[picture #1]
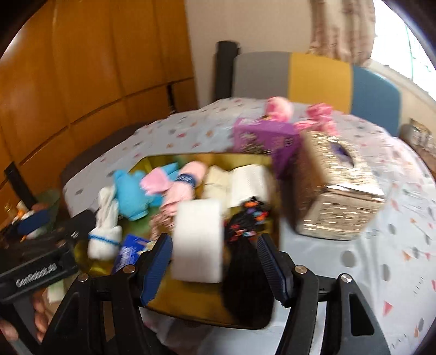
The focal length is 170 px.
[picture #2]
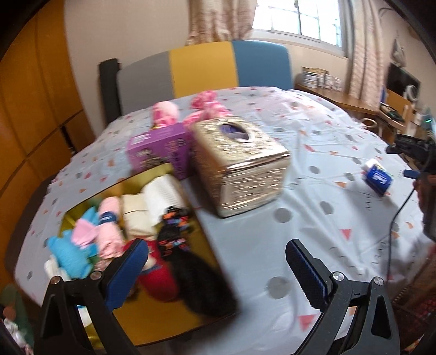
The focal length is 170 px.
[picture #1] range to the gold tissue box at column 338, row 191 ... 6.0 inches
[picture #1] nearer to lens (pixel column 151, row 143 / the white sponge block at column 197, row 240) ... the white sponge block at column 197, row 240
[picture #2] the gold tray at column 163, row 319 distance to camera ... 6.3 inches
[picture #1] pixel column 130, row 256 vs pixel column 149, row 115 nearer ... pixel column 130, row 256
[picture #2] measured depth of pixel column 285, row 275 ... 7.4 inches
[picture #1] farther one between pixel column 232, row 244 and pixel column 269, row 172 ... pixel column 269, row 172
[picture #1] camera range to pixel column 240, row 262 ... 6.4 inches
